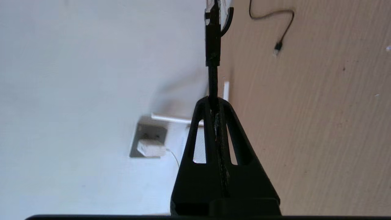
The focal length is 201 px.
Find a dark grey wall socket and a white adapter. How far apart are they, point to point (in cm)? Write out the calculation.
Dark grey wall socket: at (145, 132), depth ≈ 50.2 cm
White adapter: at (150, 148), depth ≈ 48.9 cm
Gap across the image ≈ 4.1 cm
Depth gap = 50.2 − 48.9 = 1.3 cm
Straight-line distance = √(gap across the image² + depth gap²) = √(4.1² + 1.3²) = 4.3 cm
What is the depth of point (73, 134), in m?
0.40
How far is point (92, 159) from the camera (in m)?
0.43
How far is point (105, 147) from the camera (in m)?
0.45
